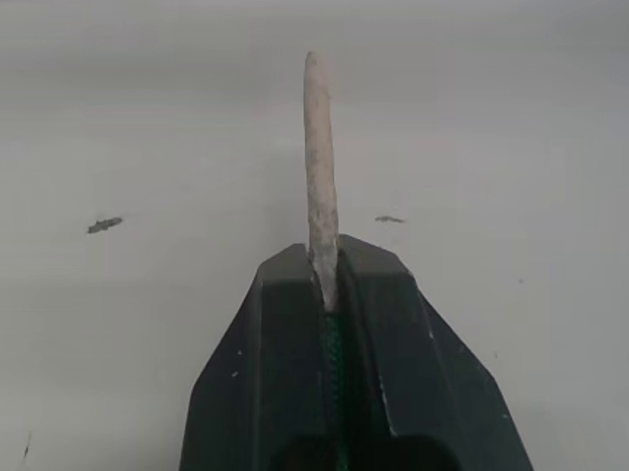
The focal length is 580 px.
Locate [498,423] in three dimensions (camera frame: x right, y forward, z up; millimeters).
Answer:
(19, 63, -20)

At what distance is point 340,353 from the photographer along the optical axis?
0.253ft

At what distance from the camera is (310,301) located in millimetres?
73

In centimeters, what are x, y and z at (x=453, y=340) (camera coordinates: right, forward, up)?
(1.7, 7.1, -1.3)

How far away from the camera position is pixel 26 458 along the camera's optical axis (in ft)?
0.316

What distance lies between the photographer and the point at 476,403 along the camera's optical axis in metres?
0.064

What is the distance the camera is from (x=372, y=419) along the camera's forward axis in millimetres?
62

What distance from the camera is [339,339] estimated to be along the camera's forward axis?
0.258ft

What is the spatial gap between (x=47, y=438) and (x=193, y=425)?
0.050 m

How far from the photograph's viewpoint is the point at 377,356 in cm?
6.6

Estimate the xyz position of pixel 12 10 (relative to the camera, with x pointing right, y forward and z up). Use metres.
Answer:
(-0.093, 0.167, 0.070)

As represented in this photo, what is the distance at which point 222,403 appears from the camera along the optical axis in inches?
2.49

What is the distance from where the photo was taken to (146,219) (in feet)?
0.409
